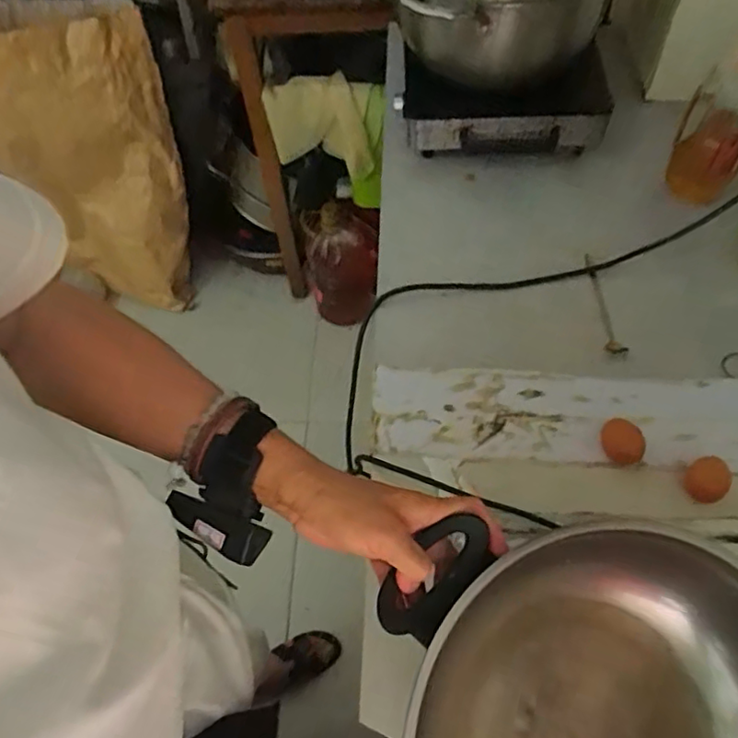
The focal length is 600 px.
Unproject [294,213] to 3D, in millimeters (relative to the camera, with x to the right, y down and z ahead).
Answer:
(-175, -365, 1604)

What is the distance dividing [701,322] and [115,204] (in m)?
1.449

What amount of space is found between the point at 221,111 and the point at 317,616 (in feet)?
4.097

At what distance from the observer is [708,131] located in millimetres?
805

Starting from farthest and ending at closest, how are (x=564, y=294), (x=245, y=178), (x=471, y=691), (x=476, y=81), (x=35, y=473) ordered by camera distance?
(x=245, y=178) > (x=476, y=81) > (x=564, y=294) > (x=471, y=691) > (x=35, y=473)

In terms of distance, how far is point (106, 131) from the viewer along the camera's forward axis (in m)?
1.580

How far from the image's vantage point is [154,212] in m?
1.715

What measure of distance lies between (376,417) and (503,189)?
1.401ft

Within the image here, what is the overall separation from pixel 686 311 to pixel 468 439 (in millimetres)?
345

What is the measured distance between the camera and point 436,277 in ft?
2.636

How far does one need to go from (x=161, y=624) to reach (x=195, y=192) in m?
1.647

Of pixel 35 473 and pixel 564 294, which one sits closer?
pixel 35 473

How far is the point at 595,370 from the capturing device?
0.724m

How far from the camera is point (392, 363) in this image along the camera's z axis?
29.53 inches

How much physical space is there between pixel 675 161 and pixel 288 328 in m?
1.192

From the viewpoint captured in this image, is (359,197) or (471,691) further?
(359,197)

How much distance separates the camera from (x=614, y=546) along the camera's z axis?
446 millimetres

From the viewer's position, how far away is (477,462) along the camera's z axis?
2.203ft

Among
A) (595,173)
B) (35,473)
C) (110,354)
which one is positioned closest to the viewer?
(35,473)

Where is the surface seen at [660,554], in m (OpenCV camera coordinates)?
(0.224, 0.143, 0.429)

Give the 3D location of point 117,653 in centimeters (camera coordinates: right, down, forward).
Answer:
(-11.3, 13.0, 26.3)

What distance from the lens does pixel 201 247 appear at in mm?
1903

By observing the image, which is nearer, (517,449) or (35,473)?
(35,473)
